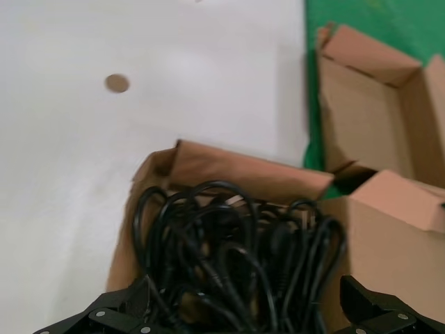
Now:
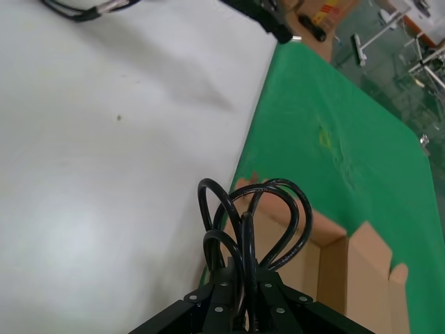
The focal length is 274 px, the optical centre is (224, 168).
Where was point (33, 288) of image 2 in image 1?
[193, 127]
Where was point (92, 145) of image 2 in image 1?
[188, 24]
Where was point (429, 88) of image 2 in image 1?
out of view
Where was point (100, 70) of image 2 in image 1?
out of view
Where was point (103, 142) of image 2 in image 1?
[194, 21]
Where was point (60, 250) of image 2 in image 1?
[199, 102]
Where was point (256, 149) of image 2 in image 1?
[316, 14]
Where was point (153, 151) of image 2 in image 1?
[235, 24]
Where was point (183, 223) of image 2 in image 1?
[280, 77]
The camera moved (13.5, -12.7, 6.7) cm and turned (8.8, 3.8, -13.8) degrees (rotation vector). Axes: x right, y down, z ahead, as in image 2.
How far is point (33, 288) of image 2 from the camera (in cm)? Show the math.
Match in image 1: (193, 127)
Lens distortion: small
Without the rotation = (193, 127) rotated by (-8.8, -3.8, 13.8) degrees = (181, 160)
Shift in x = 181 - 33 = 148 px
Pixels from centre = 181 - 224 = -43 px
Depth = (focal length × move right - pixels from centre × move ahead) / shift = (274 × 13.5 - (-43) × 6.7) / 148 = (3699 - (-288.1)) / 148 = 3987.1 / 148 = 26.9 cm
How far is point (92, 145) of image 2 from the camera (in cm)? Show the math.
Match in image 1: (188, 24)
Lens distortion: small
Without the rotation = (188, 24) rotated by (-8.8, -3.8, 13.8) degrees = (201, 67)
Shift in x = 201 - 92 = 109 px
Pixels from centre = 201 - 224 = -23 px
Depth = (focal length × move right - pixels from centre × move ahead) / shift = (274 × 13.5 - (-23) × 6.7) / 109 = (3699 - (-154.1)) / 109 = 3853.1 / 109 = 35.3 cm
